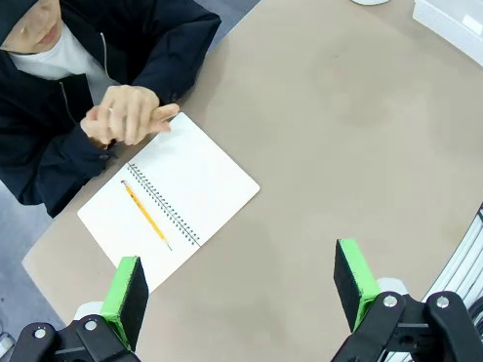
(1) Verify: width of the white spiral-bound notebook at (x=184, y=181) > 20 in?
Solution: no
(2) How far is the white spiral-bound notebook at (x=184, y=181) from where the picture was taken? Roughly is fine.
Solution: I'd estimate 24 in.
